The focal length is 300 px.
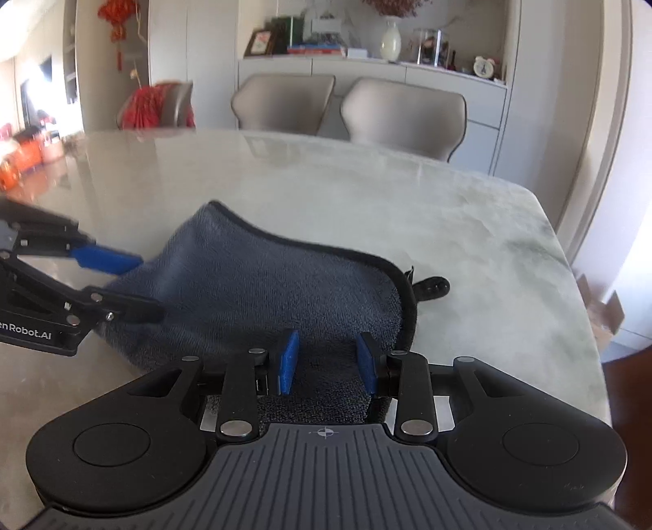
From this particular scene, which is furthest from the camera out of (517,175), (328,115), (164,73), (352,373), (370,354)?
(164,73)

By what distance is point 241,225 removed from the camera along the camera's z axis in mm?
230

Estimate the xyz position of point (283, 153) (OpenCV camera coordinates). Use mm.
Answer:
(-75, -195, 486)

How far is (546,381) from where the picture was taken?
0.502 feet

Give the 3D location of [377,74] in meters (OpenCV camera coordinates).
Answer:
(0.206, -0.794, 1.052)

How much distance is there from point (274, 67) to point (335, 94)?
1.116ft

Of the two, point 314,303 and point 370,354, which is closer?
point 370,354

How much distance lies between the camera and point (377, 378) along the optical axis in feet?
0.310

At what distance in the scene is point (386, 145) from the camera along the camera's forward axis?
1.025 meters

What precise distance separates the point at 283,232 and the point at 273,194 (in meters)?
0.090

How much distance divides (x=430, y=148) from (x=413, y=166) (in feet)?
1.950

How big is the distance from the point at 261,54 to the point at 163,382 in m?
1.613

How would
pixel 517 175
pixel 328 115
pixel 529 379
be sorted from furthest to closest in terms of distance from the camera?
pixel 328 115, pixel 517 175, pixel 529 379

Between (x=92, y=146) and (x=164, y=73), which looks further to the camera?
(x=164, y=73)

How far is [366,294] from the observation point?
18.6 centimetres

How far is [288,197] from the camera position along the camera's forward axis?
0.343 meters

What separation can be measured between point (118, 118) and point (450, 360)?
1590 millimetres

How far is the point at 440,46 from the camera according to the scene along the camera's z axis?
1.035m

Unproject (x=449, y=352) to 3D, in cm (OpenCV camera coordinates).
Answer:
(7.7, 5.3, 17.7)

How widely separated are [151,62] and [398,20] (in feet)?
4.923

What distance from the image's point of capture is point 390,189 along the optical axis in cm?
37.8

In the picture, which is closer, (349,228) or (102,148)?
(349,228)

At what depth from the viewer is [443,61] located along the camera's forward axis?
3.577 feet
